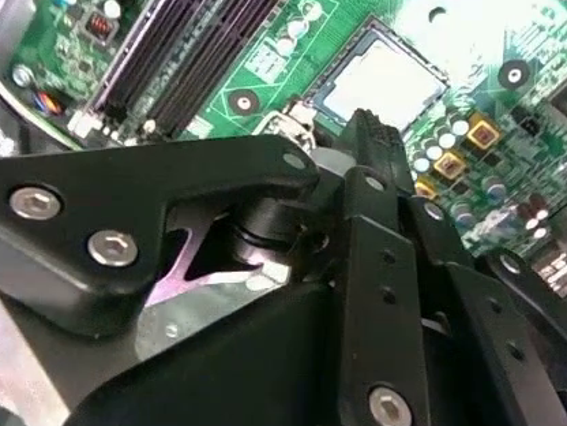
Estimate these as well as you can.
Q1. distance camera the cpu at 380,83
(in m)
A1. 0.201

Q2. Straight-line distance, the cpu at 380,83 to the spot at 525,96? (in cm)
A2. 5.9

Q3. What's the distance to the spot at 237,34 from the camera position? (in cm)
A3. 19.2

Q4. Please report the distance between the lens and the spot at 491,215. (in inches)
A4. 9.4

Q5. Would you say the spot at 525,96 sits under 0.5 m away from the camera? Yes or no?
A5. yes

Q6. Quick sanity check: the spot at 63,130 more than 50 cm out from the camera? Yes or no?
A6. no

